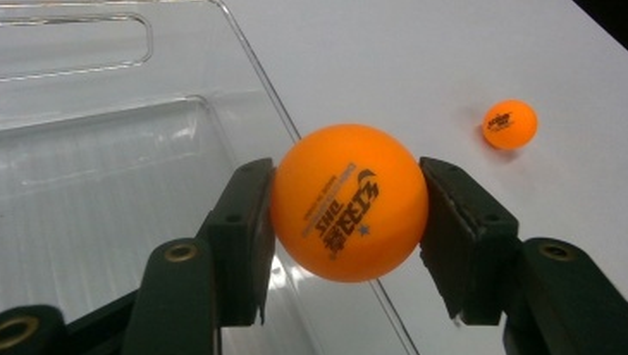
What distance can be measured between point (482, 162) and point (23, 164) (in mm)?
308

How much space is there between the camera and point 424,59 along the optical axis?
348mm

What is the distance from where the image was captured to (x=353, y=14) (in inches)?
13.78

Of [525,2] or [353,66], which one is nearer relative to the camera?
[353,66]

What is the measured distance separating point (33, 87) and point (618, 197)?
455 mm

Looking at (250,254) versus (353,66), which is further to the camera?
(353,66)

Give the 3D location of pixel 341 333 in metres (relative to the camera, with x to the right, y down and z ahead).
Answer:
(0.014, 0.081, 0.198)

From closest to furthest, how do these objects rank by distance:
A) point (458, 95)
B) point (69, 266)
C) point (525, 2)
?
point (69, 266) < point (458, 95) < point (525, 2)

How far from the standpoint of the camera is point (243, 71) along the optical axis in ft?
0.633

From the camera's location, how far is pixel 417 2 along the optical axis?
39.7cm

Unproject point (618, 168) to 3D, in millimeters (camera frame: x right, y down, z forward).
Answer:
(288, -9, 354)

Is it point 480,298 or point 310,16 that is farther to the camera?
point 310,16

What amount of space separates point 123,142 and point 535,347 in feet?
0.715

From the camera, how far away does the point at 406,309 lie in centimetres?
21.7

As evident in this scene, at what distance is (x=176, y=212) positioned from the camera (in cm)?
20.4

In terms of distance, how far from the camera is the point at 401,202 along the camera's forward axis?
0.231 ft

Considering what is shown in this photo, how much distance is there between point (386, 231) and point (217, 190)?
164 mm

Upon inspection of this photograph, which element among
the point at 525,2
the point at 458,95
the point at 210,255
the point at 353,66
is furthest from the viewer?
the point at 525,2

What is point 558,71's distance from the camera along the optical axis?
0.413 m

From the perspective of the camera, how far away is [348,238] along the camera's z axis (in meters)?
0.069

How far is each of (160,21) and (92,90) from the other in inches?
2.85

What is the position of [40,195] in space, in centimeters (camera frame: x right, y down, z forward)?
(-14.0, 0.9, 18.7)

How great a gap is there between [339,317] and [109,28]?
0.796 feet
